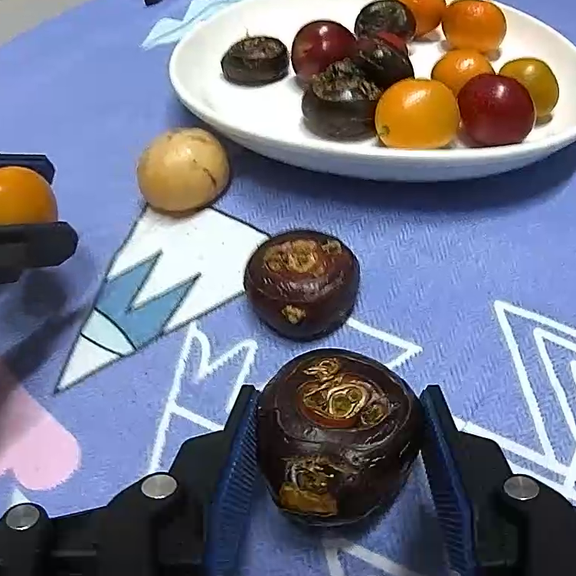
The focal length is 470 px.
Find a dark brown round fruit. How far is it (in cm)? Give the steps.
Position in the image: (341, 426)
Endpoints: (257, 403), (408, 473)
Size in the image = √((408 − 257)² + (473 − 403)²) = 166 px
True size ≈ 3.9 cm
Distance from the camera = focal length × true size / size in the image = 470 × 3.9 / 166 = 11.0 cm
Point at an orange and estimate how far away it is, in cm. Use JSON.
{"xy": [417, 111], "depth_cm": 19.5}
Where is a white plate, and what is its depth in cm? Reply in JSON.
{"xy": [264, 108], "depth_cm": 24.7}
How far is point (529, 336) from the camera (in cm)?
16.1
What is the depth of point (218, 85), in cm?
25.8
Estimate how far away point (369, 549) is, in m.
0.117
